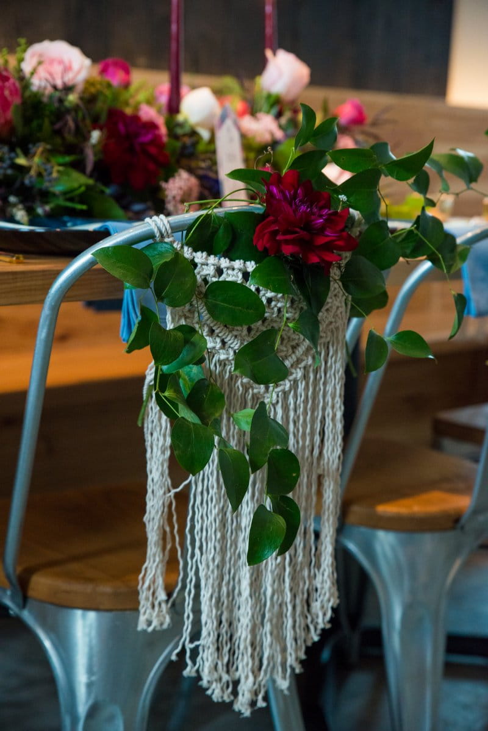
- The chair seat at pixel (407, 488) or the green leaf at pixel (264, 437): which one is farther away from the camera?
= chair seat
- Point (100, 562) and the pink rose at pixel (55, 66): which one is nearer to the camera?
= point (100, 562)
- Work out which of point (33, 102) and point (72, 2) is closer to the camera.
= point (33, 102)
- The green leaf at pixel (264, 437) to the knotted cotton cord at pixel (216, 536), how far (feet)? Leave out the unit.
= 0.8
